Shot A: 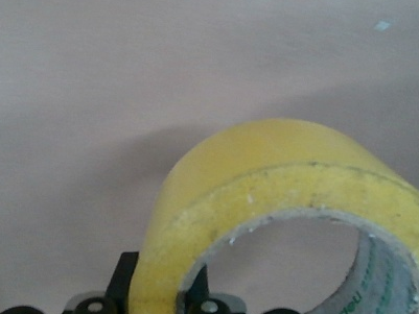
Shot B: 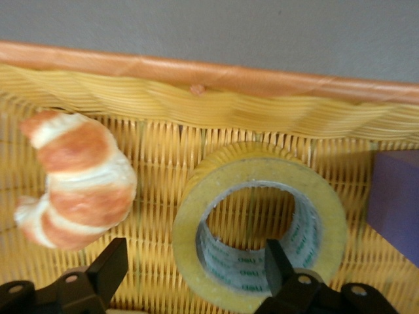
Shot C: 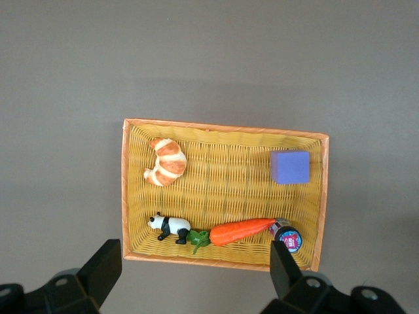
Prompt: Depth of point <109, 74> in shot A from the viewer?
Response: It's 9.2 inches away.

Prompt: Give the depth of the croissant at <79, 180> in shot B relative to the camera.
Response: I'd say 5.9 inches.

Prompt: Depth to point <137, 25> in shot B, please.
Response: The camera is 7.0 inches from point <137, 25> in shot B.

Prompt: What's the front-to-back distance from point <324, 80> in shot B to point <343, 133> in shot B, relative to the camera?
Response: Point <343, 133> in shot B sits 2.2 inches further back.

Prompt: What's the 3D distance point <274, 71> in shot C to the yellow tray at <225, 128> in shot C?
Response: It's about 6.8 inches.

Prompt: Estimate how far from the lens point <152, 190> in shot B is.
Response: 7.9 inches or so.

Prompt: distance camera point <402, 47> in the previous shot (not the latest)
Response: Looks like 7.1 inches.

